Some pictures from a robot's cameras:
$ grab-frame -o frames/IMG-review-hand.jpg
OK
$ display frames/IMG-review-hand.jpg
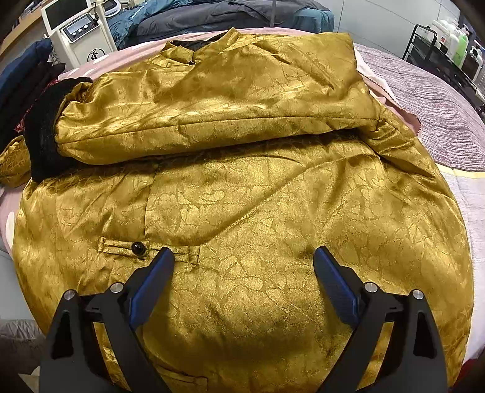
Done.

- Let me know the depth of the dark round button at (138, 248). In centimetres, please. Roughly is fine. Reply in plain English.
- In this image, the depth of the dark round button at (138, 248) is roughly 10 centimeters.
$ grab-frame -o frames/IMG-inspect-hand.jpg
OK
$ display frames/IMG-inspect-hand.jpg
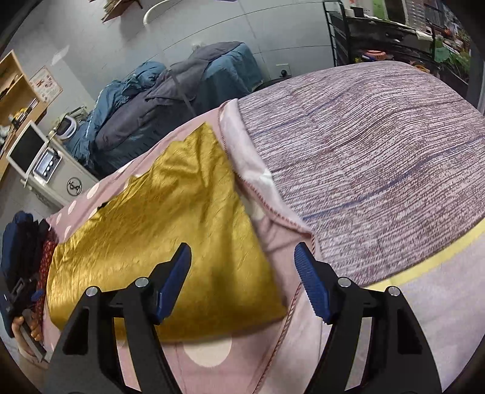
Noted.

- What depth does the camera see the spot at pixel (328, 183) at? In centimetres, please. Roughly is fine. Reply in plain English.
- The camera is separated from the spot at pixel (328, 183) by 19 centimeters.
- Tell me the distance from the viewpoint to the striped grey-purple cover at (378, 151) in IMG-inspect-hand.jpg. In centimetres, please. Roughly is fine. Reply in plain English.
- From the look of it, the striped grey-purple cover at (378, 151) in IMG-inspect-hand.jpg is 16 centimeters from the camera.
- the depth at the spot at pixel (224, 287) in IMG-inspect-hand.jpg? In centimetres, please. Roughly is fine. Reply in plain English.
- The depth of the spot at pixel (224, 287) in IMG-inspect-hand.jpg is 14 centimeters.
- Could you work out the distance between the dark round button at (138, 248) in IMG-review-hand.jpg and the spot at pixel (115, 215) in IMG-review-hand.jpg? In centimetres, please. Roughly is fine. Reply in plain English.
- The distance from the dark round button at (138, 248) in IMG-review-hand.jpg to the spot at pixel (115, 215) in IMG-review-hand.jpg is 4 centimeters.
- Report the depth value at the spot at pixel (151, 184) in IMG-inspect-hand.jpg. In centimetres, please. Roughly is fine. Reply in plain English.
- From the lens, the spot at pixel (151, 184) in IMG-inspect-hand.jpg is about 22 centimeters away.
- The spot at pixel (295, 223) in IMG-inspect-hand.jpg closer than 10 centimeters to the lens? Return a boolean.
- false
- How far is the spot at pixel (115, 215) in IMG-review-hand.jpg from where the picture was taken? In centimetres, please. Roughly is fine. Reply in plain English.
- The distance between the lens and the spot at pixel (115, 215) in IMG-review-hand.jpg is 12 centimeters.
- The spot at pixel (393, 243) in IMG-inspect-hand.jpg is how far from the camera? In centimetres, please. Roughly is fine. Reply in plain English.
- The photo places the spot at pixel (393, 243) in IMG-inspect-hand.jpg at a depth of 12 centimeters.
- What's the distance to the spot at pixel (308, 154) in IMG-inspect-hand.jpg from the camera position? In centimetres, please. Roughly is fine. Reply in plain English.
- Seen from the camera, the spot at pixel (308, 154) in IMG-inspect-hand.jpg lies at a depth of 22 centimeters.
